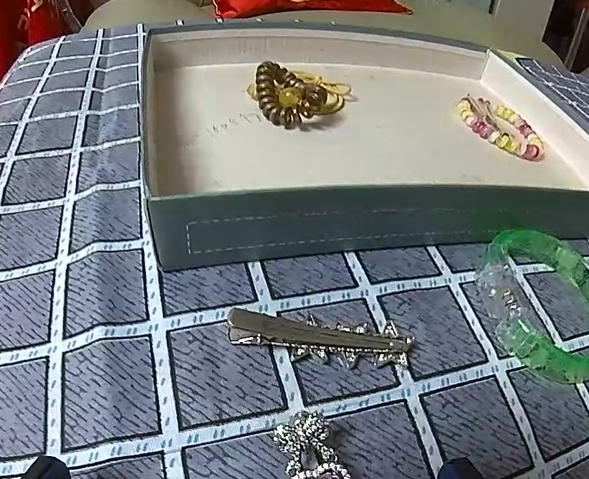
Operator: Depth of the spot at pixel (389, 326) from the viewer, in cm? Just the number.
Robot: 15.2
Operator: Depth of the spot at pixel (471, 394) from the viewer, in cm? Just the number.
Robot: 13.8
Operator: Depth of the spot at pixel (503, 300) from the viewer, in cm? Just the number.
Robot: 15.6
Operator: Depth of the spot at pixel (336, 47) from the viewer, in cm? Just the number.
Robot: 32.5
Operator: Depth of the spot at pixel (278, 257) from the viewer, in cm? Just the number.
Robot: 17.3
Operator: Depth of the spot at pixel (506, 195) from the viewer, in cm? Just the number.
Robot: 17.4
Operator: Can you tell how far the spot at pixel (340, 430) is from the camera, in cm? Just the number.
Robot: 12.4
